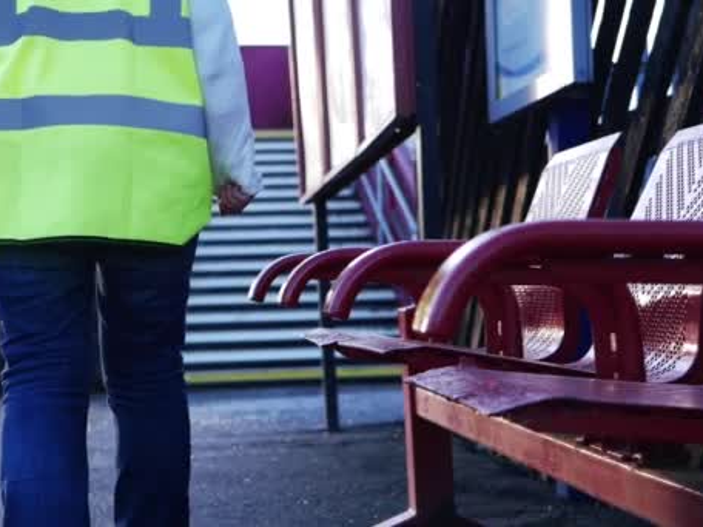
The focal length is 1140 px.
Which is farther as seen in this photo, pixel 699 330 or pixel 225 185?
pixel 225 185

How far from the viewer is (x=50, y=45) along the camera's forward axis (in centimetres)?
200

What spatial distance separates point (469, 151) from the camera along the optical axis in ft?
14.6

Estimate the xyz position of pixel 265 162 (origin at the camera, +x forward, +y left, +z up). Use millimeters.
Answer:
(12921, 973, 1149)

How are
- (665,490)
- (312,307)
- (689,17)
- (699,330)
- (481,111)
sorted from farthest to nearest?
1. (312,307)
2. (481,111)
3. (689,17)
4. (699,330)
5. (665,490)

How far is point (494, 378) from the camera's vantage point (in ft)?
4.02

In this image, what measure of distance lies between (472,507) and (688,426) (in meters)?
2.15

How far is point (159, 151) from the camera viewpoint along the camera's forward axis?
79.9 inches

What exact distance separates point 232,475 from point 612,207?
166cm

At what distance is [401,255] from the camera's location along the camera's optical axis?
5.62 feet

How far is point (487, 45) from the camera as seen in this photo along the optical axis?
3628 millimetres

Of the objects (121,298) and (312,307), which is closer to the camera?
(121,298)

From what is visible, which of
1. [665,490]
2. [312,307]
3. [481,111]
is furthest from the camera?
[312,307]

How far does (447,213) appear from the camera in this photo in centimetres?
492

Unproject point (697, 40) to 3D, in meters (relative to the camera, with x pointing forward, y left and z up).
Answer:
(2.77, -0.84, 0.54)

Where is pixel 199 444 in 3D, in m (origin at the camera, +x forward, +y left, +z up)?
(4.91, 0.66, -0.78)

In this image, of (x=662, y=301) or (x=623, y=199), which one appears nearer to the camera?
(x=662, y=301)

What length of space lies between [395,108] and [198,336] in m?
5.68

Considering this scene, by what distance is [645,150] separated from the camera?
9.98ft

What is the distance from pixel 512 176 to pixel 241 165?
1973 mm

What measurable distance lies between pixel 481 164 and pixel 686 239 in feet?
10.5

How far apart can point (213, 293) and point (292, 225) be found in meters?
1.66

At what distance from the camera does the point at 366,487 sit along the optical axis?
3.69 m
